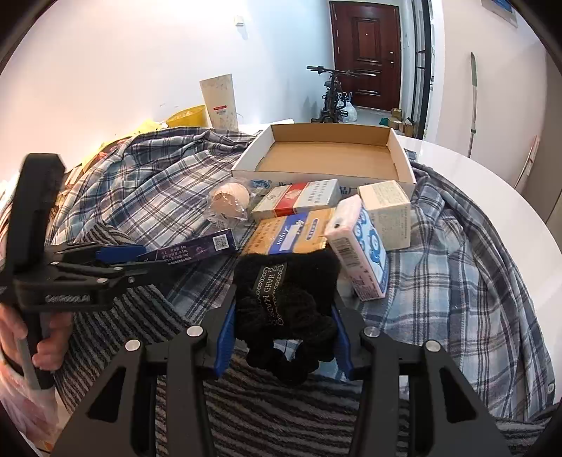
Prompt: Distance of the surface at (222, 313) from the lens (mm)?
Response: I'd estimate 87 millimetres.

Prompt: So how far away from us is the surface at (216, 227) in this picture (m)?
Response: Around 0.256 metres.

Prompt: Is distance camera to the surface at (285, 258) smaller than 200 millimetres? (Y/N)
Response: Y.

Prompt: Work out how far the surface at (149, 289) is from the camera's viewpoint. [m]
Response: 0.157 metres.

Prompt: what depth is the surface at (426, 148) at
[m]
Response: It's roughly 0.391 metres from the lens.

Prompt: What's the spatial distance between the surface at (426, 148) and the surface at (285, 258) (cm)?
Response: Just about 48.8 centimetres.

